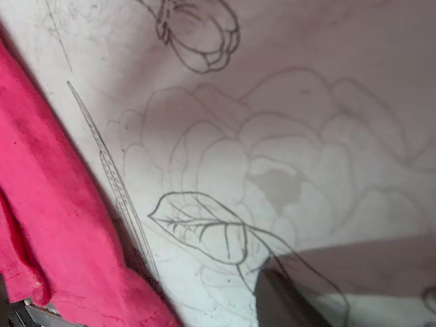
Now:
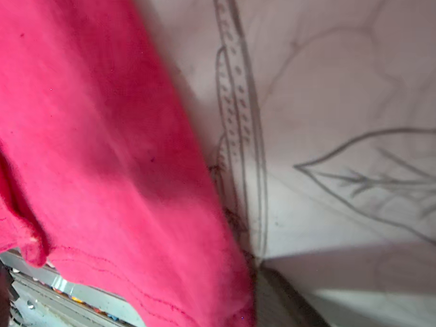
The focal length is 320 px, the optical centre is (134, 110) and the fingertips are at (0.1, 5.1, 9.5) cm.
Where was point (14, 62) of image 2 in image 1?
[14, 158]
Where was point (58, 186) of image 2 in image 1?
[49, 240]
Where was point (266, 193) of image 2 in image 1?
[144, 235]
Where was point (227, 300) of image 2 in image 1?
[138, 308]
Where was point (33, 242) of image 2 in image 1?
[38, 285]
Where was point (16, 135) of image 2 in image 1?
[22, 204]
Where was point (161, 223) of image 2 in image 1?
[99, 258]
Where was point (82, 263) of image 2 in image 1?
[72, 304]
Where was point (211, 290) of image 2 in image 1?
[127, 299]
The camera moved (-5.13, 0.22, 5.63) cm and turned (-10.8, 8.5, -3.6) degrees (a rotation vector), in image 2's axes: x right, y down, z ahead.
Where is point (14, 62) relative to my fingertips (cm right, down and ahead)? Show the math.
In image 1: (14, 158)
Lens distortion: small
Corrected for the turn = (14, 158) rotated by (10.8, -8.5, 3.6) degrees = (-44, 89)
Disparity in x = -44 − 14 = -58 px
Pixels from centre = -44 − 134 = -178 px
Depth = (focal length × move right − pixels from centre × move ahead) / disparity = (320 × (-5.13) − (-178) × 5.63) / (-58) = (-1641.6 − (-1002.14)) / (-58) = -639.46 / (-58) = 11.0 cm
Right of the camera ≈ -4.1 cm
Down from the camera ≈ -1.5 cm
Offset = (right, down, depth) − fingertips = (-4.1, -1.5, 11.0) − (0.1, 5.1, 9.5) = (-4.2, -6.6, 1.5) cm
Between the fingers? no
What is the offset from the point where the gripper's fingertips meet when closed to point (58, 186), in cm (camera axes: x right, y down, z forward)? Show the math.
In image 1: (49, 240)
Lens distortion: small
Corrected for the turn = (49, 240) rotated by (10.8, -8.5, 3.6) degrees = (-4, 172)
Disparity in x = -4 − 58 = -62 px
Pixels from centre = -4 − 134 = -138 px
Depth = (focal length × move right − pixels from centre × move ahead) / disparity = (320 × (-5.13) − (-138) × 5.63) / (-62) = (-1641.6 − (-776.94)) / (-62) = -864.66 / (-62) = 13.9 cm
Right of the camera ≈ -3.3 cm
Down from the camera ≈ 3.1 cm
Offset = (right, down, depth) − fingertips = (-3.3, 3.1, 13.9) − (0.1, 5.1, 9.5) = (-3.4, -2.0, 4.4) cm
Between the fingers? no
